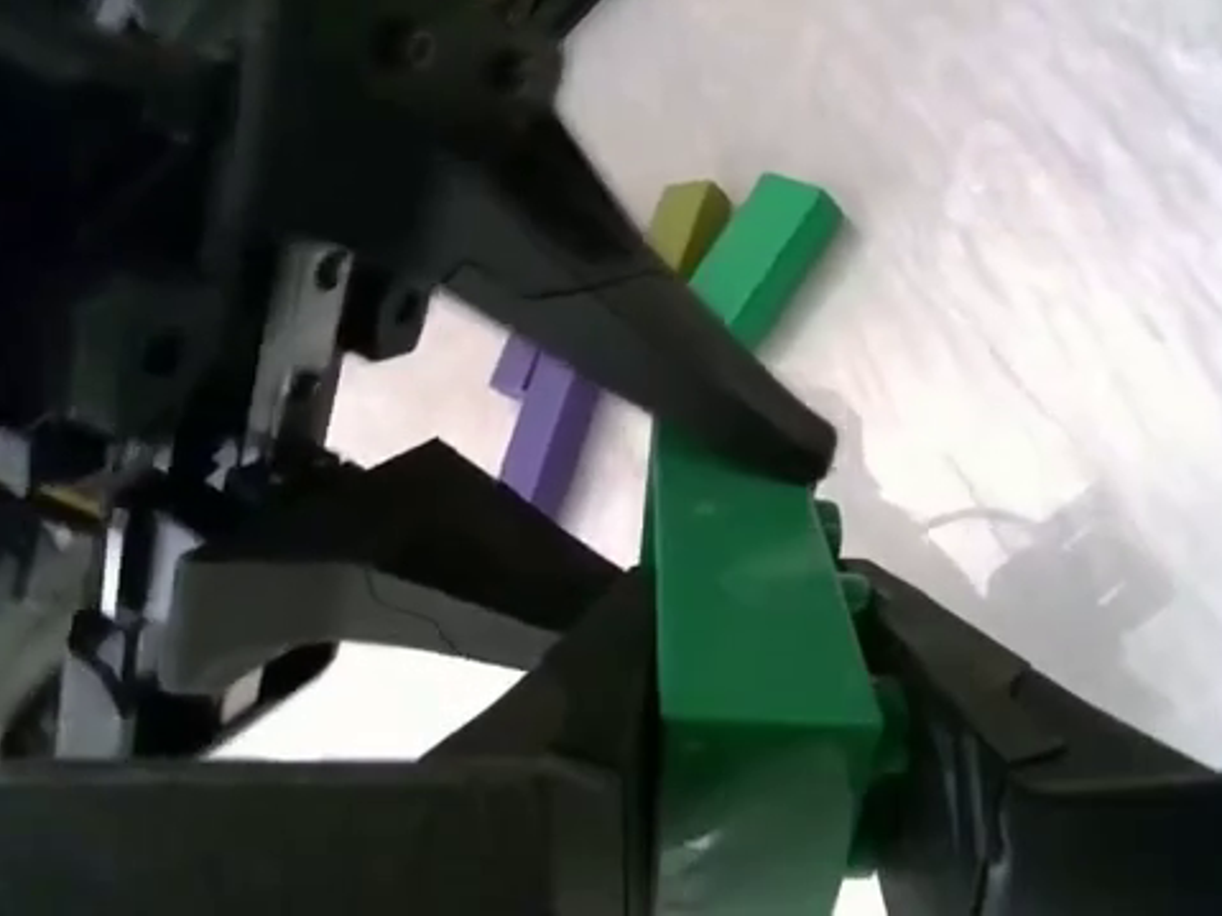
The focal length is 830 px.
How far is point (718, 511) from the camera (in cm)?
10.2
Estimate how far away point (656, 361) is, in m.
0.106
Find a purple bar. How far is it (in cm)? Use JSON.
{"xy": [559, 396], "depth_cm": 31.0}
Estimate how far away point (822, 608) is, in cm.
8.7
